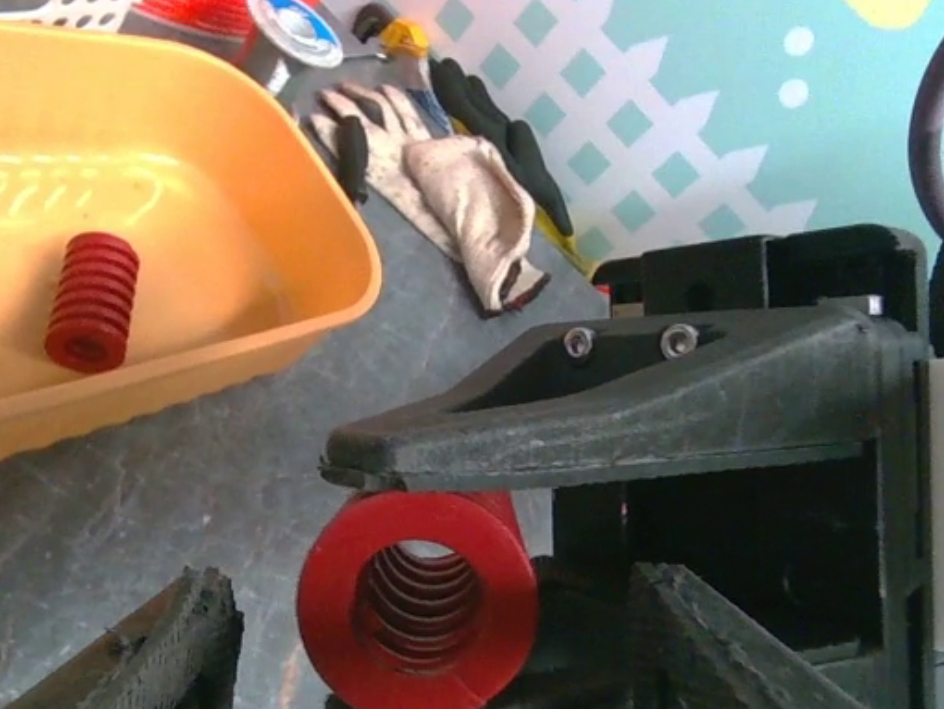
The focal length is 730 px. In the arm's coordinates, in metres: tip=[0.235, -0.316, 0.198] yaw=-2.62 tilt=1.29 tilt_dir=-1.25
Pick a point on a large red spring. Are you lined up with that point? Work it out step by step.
Large red spring: at (86, 339)
Going straight down, the gripper lands at: (442, 637)
Gap right in the picture ≈ -0.064 m
Gap up in the picture ≈ 0.170 m
Picture right, in the arm's axes = (cos(yaw), sin(yaw)) = (cos(-2.62), sin(-2.62)) = (-0.867, -0.498)
Picture up, in the arm's axes = (-sin(yaw), cos(yaw)) = (0.498, -0.867)
Move = gap right × picture right + gap up × picture up = -0.064 × (-0.867, -0.498) + 0.170 × (0.498, -0.867) = (0.140, -0.116) m
Target = tip + move = (0.235, -0.316) + (0.140, -0.116) = (0.375, -0.432) m
Length of the move = √(0.140² + (-0.116)²) = 0.182 m
Lined up (within 0.02 m)? 0.182 ≥ 0.02, so no
